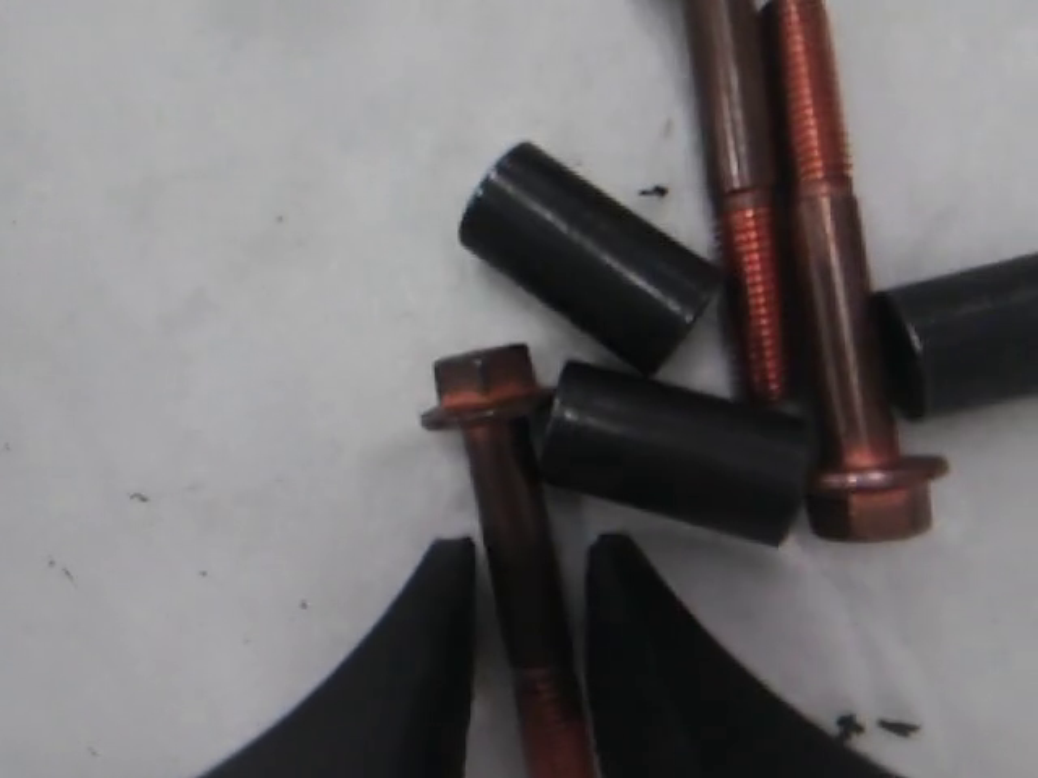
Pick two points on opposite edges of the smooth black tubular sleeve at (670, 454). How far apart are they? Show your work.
True span ≈ 1.8 cm
Opposite edges: (655, 513), (688, 389)
Apparent span = √((688 − 655)² + (513 − 389)²) = 128 px
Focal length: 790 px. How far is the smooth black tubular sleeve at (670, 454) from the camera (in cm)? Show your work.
Distance = focal length × true span / apparent span = 790 × 1.8 / 128 = 11.1 cm
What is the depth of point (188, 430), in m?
0.132
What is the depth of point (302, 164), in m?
0.126
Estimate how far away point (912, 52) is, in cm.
11.7
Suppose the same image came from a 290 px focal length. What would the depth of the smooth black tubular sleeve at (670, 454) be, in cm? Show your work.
Distance = focal length × true span / apparent span = 290 × 1.8 / 128 = 4.1 cm
